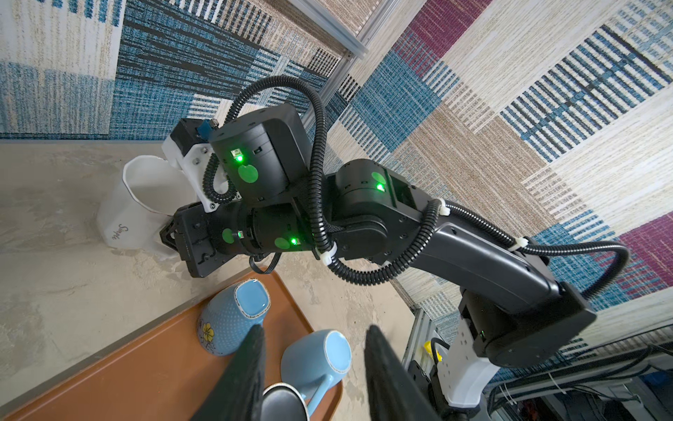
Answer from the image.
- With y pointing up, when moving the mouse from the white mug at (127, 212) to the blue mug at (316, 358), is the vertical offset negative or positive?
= negative
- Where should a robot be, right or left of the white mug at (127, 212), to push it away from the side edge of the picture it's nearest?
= left
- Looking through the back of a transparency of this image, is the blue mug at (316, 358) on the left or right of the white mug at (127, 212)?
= left
